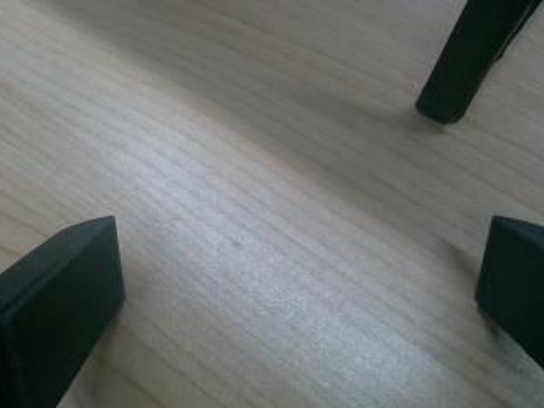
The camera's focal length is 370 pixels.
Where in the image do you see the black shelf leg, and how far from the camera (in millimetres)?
column 468, row 58, 137mm
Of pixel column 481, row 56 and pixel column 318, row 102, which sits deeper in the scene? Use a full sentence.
Out of pixel column 481, row 56 and pixel column 318, row 102, the one further from the camera is pixel column 318, row 102.
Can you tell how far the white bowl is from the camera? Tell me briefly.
I can't find the white bowl in this picture.
